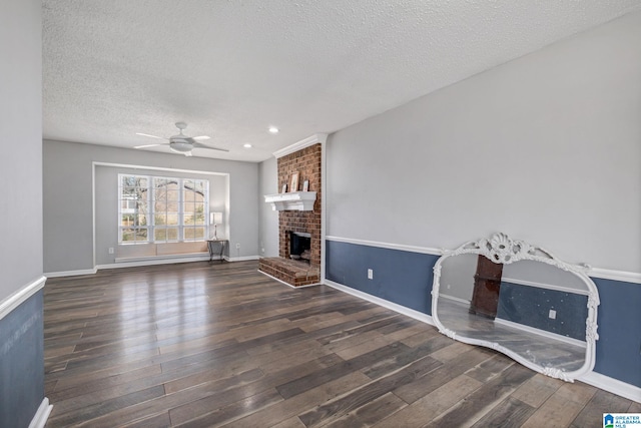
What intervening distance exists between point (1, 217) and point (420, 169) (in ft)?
10.8

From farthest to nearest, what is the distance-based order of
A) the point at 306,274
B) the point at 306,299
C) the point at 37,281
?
the point at 306,274 → the point at 306,299 → the point at 37,281

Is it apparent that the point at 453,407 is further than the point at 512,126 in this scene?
No

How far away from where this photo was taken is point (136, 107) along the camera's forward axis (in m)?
3.46

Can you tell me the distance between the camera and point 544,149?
2.26m

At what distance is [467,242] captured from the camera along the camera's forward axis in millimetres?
2766

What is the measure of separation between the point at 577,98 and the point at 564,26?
0.53 metres

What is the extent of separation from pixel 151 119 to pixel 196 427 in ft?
12.6

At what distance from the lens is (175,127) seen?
4.27 m

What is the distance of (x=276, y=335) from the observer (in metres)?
2.74

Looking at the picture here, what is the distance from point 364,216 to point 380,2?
2640 mm

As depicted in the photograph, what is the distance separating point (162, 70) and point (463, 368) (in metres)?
3.69

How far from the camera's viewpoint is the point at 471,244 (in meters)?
2.72

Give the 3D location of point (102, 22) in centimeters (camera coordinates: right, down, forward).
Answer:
(-153, -134, 192)

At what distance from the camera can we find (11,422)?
4.11ft

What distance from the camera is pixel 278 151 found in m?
5.82

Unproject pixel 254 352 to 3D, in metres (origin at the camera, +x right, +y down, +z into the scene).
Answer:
(-0.58, 1.21, 2.41)

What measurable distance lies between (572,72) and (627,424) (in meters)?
2.39

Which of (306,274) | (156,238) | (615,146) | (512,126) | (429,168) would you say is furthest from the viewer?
(156,238)

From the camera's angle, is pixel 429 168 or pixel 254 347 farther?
pixel 429 168

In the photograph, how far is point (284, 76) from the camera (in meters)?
2.67

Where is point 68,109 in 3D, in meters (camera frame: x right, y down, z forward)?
(-3.26, -1.35, 3.55)

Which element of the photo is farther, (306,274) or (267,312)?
(306,274)
